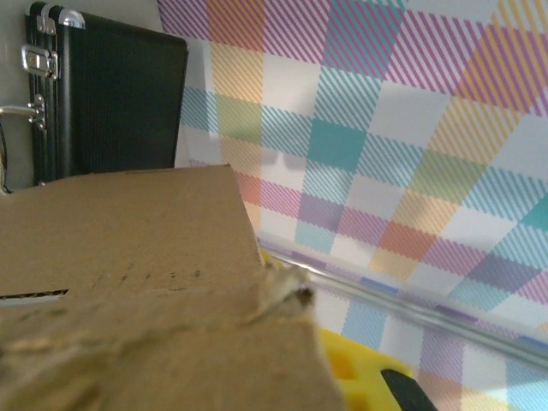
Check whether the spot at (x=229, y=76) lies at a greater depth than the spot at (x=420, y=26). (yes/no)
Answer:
yes
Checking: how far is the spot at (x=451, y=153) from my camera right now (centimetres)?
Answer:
48.5 centimetres
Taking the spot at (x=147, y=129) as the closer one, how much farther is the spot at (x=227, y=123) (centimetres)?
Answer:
16.1 centimetres
